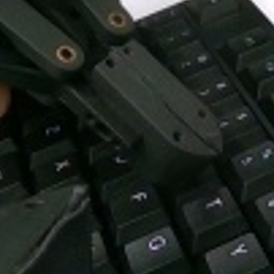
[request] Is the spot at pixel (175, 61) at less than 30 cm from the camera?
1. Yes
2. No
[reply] 1
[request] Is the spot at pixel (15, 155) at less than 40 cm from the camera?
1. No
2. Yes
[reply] 2
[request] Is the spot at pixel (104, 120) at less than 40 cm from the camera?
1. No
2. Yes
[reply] 2
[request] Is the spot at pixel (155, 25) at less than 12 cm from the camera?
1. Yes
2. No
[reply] 2
